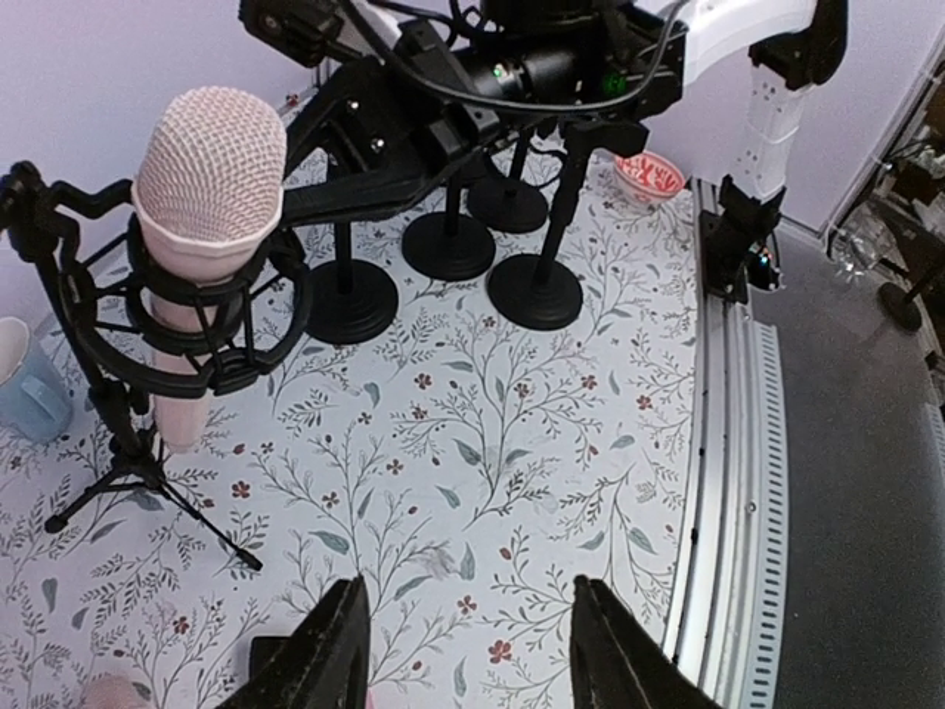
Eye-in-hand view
> Would nudging the camera leftward bring the microphone closer to the middle of the view?
Yes.
> After mirroring the image top-to-bottom, is the microphone on the left or right side?
Left.
